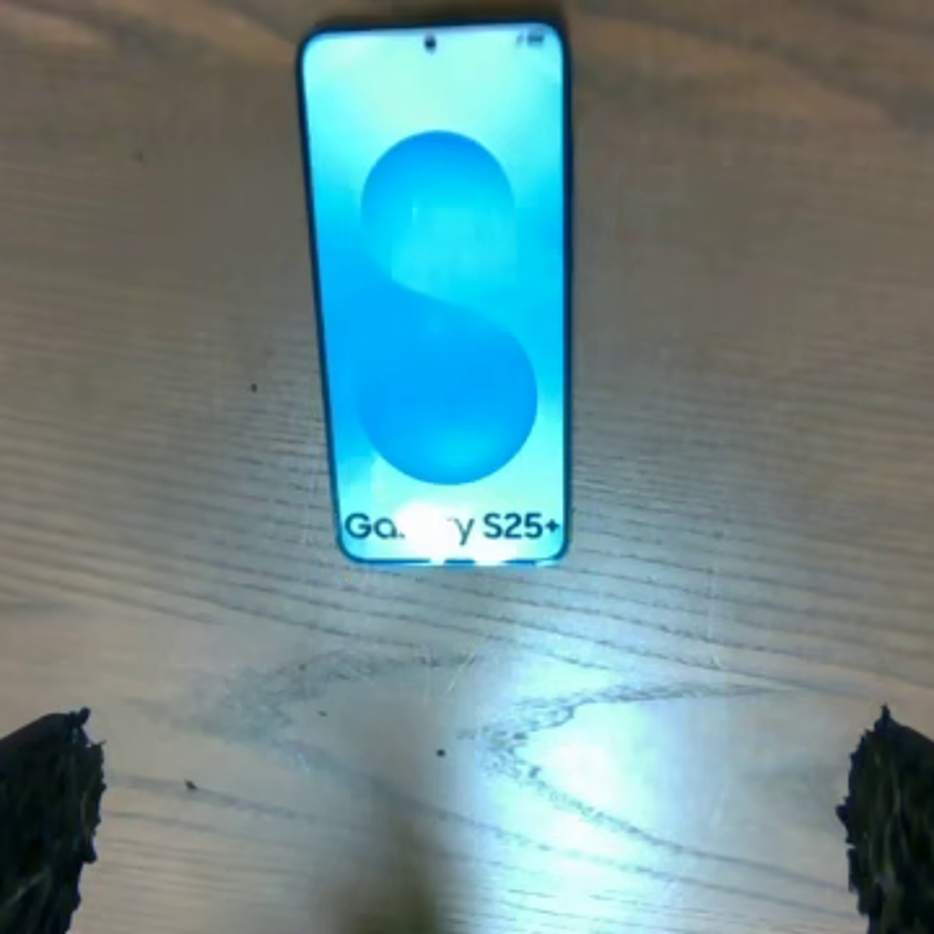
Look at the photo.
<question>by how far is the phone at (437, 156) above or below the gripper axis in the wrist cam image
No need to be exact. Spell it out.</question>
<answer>Forty-seven millimetres up.</answer>
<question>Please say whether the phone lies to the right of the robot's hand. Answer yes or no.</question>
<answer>No.</answer>
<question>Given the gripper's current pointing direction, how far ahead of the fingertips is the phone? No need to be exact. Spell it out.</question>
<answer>One hundred seventy-eight millimetres.</answer>
